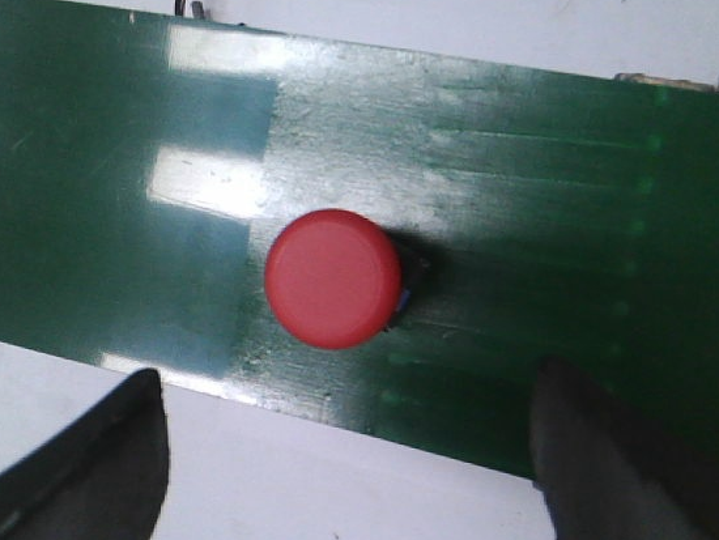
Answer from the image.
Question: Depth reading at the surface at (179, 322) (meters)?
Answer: Depth: 0.258 m.

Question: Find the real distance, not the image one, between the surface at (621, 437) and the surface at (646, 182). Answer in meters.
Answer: Straight line: 0.164 m.

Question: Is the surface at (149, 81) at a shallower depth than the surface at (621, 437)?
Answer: nope

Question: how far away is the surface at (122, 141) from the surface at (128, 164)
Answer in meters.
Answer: About 0.010 m apart.

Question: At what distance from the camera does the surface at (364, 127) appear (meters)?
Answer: 0.243 m, roughly.

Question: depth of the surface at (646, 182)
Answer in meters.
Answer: I'd estimate 0.228 m.

